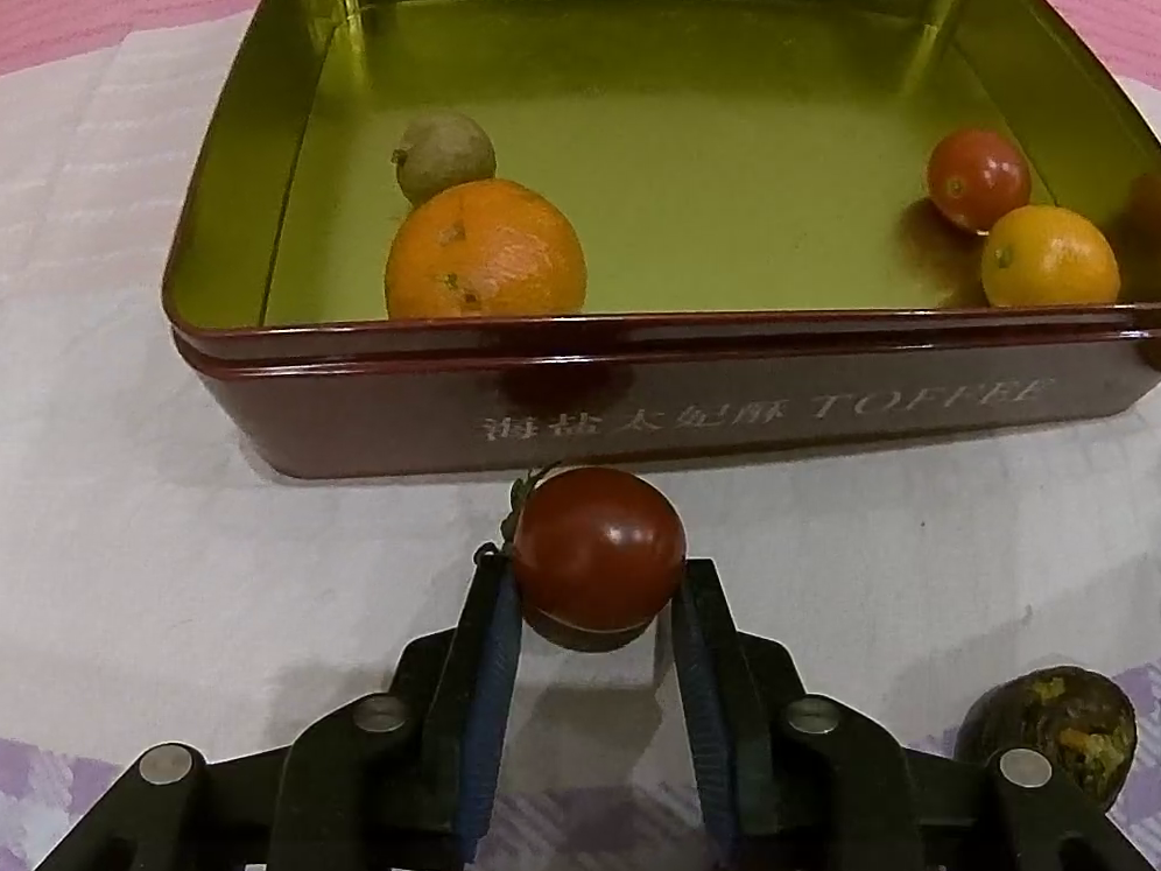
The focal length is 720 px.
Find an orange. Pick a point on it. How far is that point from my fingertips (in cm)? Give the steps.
Where the fingertips would meet: at (590, 576), depth ≈ 13.1 cm
Orange: at (482, 251), depth ≈ 12.8 cm
Ahead = object depth − fingertip depth = 12.8 − 13.1 = -0.3 cm
Right of the fingertips ≈ -2.0 cm
Down from the fingertips ≈ -6.0 cm
Straight-line distance = √(ahead² + right² + down²) = √((-0.3)² + (-2.0)² + (-6.0)²) = 6.3 cm
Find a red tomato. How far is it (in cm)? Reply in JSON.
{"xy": [973, 171], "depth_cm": 16.7}
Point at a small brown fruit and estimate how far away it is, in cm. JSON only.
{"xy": [443, 150], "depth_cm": 15.7}
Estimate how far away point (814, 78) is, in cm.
21.7
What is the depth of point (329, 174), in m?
0.18
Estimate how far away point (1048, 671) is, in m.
0.12
